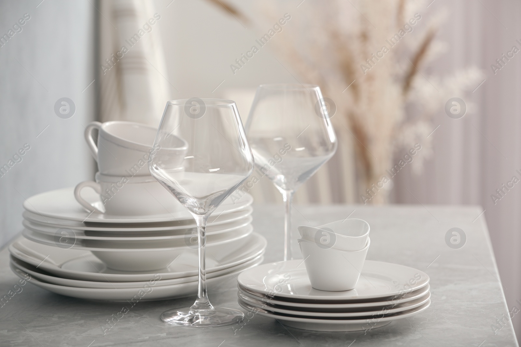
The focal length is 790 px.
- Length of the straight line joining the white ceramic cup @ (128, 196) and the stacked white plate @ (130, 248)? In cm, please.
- 6.7cm
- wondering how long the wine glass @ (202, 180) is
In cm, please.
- 21.4cm
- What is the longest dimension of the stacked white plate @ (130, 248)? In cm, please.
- 27.2cm
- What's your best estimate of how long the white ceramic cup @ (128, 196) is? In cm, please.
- 12.2cm
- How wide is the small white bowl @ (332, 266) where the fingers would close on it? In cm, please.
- 5.7cm
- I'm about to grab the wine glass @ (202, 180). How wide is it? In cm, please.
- 8.7cm
